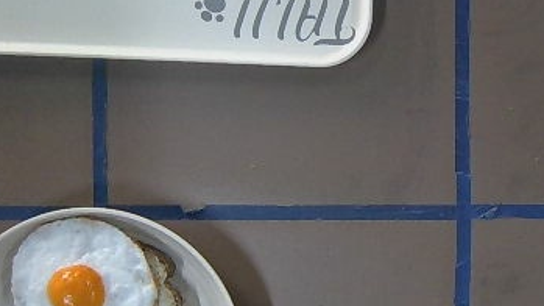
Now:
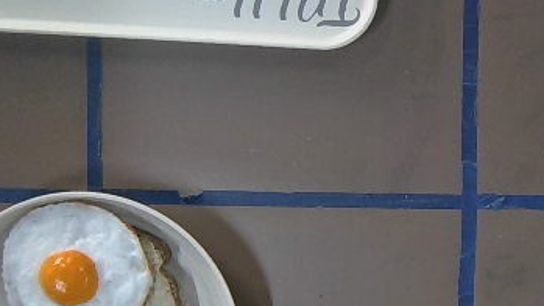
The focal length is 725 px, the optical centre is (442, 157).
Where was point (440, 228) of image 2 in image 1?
[436, 238]
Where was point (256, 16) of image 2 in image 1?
[255, 36]
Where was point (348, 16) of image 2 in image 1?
[343, 35]
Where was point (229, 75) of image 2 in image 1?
[230, 94]
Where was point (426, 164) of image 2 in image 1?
[421, 176]
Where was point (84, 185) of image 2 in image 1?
[91, 201]
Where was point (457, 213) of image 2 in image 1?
[452, 223]
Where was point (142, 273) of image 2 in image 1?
[147, 286]
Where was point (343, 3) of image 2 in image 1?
[339, 23]
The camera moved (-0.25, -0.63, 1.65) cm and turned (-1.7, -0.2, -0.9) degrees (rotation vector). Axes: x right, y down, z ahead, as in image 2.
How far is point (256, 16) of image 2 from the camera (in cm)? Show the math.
Same point in image 1: (255, 36)
Lens distortion: small
Without the rotation = (255, 36) rotated by (1.7, 0.2, 0.9) degrees = (259, 11)
Parallax in y = 11 - 16 = -5 px, too small to triangulate
Depth ≈ 46.3 cm
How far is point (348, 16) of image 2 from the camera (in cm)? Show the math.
Same point in image 1: (343, 35)
Lens distortion: small
Without the rotation = (343, 35) rotated by (1.7, 0.2, 0.9) degrees = (347, 11)
Parallax in y = 11 - 16 = -5 px, too small to triangulate
Depth ≈ 46.3 cm
